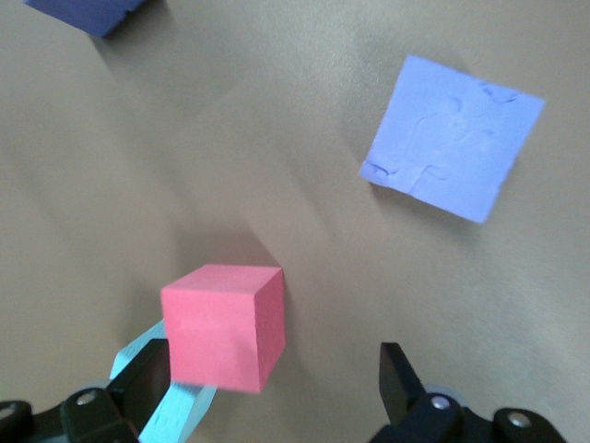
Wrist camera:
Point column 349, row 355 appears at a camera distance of 254 mm.
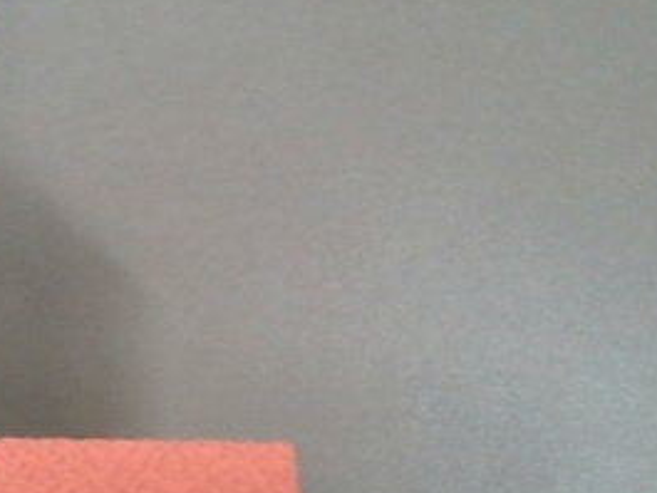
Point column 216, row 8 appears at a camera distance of 250 mm.
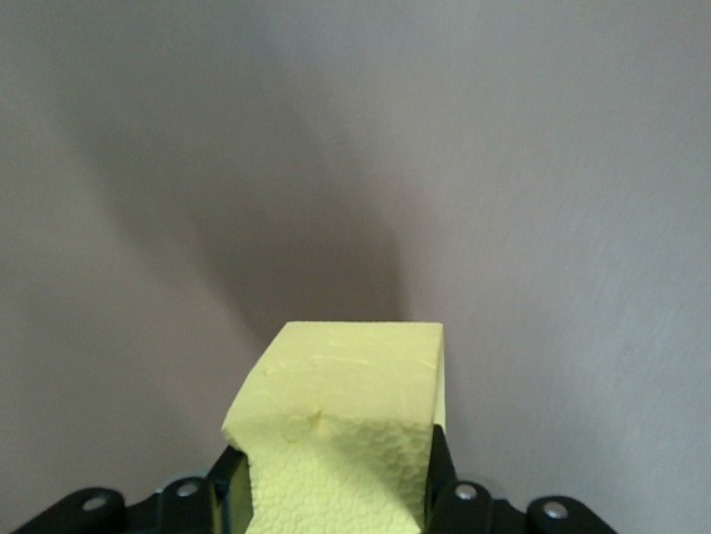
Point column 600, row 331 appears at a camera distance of 203 mm.
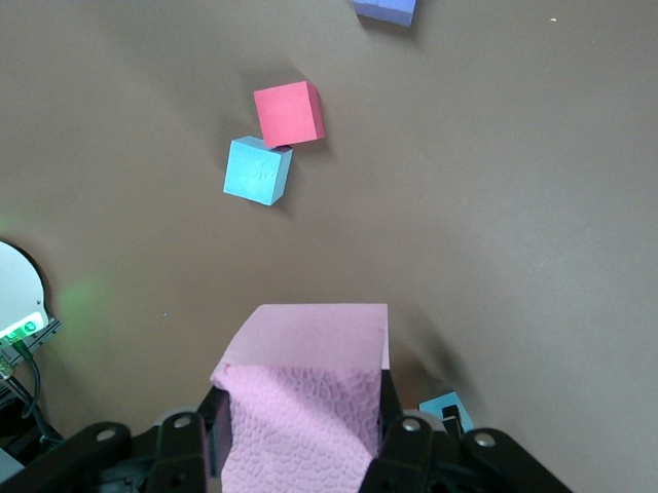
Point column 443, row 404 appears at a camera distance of 581 mm.
